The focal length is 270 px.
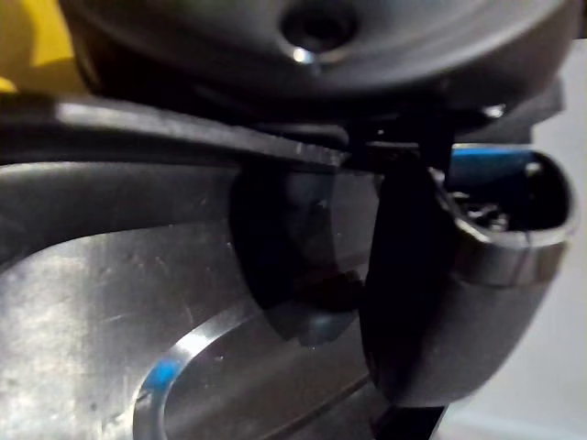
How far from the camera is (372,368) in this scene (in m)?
0.074

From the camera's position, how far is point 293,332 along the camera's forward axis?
0.093 m

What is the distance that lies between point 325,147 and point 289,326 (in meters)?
0.059

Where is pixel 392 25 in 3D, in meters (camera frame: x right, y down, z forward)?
(0.013, -0.031, 0.041)

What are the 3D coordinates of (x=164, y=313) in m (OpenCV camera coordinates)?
(-0.033, 0.019, 0.065)

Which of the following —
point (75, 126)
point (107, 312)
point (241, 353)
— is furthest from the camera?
point (241, 353)

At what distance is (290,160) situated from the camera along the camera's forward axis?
0.065 meters

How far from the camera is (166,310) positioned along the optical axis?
6.5cm

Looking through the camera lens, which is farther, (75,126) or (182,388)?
(182,388)

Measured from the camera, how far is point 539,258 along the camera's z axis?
0.044m

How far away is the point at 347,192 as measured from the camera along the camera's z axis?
0.099 metres

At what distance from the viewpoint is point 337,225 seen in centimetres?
10.1

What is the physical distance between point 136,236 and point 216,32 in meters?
0.043

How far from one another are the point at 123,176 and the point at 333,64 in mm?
45

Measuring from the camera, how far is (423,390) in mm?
64

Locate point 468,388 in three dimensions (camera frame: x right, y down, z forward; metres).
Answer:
(0.038, 0.036, 0.064)

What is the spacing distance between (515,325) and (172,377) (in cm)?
7.6

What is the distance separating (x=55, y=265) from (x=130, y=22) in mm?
45

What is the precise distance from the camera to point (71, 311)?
54mm

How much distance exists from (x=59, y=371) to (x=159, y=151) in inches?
1.86

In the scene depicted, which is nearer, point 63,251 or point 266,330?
point 63,251

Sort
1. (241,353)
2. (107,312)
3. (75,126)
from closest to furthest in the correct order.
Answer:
(75,126)
(107,312)
(241,353)

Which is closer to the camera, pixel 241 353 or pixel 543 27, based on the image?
pixel 543 27
